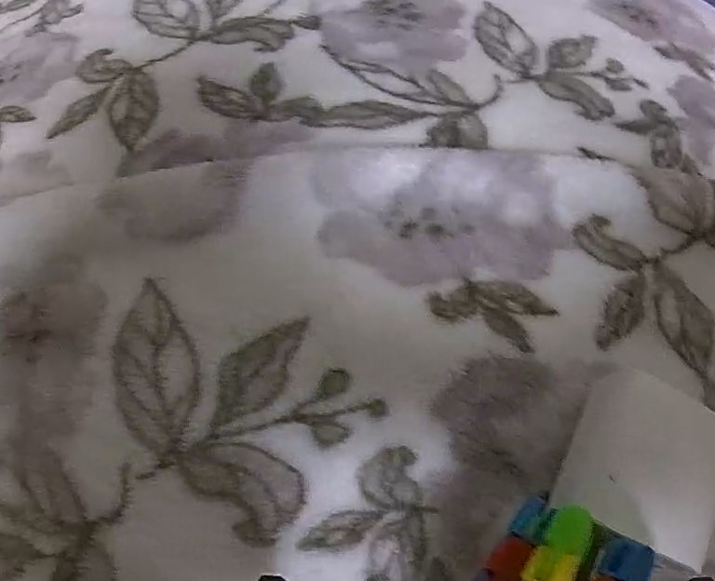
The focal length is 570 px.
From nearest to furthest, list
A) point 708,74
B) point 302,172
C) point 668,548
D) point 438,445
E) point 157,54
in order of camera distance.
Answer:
1. point 668,548
2. point 438,445
3. point 302,172
4. point 157,54
5. point 708,74

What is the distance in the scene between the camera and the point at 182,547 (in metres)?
0.128

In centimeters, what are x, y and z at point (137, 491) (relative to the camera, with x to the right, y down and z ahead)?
(-5.9, 4.7, 13.4)

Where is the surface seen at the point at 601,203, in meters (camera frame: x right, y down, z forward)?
(0.078, -0.032, 0.176)

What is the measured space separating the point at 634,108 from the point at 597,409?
14.3 cm

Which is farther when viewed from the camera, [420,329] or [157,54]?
[157,54]

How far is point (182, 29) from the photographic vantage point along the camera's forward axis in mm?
216

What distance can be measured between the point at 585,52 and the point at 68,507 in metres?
0.251

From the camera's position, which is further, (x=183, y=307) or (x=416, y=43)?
(x=416, y=43)

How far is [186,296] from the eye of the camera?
159 millimetres

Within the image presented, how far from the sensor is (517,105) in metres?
0.201

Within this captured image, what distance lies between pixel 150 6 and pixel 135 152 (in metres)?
0.094

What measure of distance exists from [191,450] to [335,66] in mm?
143

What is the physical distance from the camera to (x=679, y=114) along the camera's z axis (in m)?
0.210

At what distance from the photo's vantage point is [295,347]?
0.505 feet

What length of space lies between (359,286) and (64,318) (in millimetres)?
88

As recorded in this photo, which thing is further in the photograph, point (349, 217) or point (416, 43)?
point (416, 43)

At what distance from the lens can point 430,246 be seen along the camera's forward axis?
0.559 ft

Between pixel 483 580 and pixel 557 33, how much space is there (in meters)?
0.222

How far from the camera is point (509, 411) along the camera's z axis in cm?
14.8

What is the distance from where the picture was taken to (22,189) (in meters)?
0.177

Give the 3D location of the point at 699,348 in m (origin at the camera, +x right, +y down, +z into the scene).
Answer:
(0.108, 0.014, 0.158)

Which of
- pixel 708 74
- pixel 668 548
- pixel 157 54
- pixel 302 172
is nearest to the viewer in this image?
pixel 668 548
